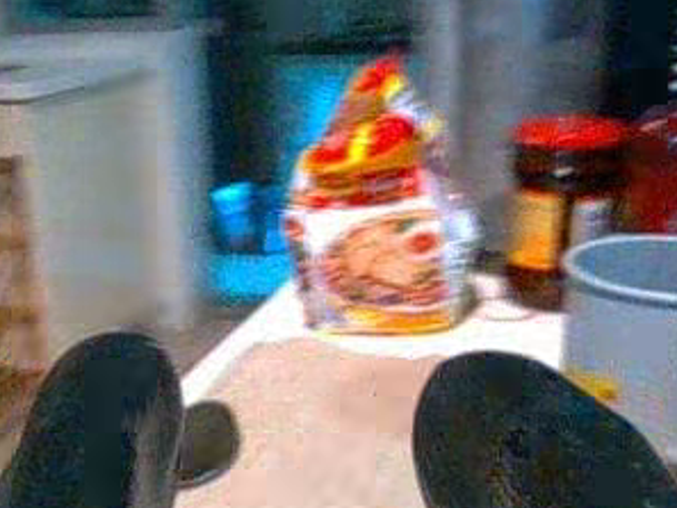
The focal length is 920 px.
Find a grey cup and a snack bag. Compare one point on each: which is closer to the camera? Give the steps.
Grey cup: pixel (673, 313), depth ≈ 33.4 cm
Snack bag: pixel (379, 231), depth ≈ 50.1 cm
Compare the depths: 33.4 < 50.1
Answer: grey cup
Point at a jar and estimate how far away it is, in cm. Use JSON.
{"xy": [566, 153], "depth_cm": 50.4}
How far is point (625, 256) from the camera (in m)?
0.397
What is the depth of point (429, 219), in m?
0.498
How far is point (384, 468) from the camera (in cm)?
38.2
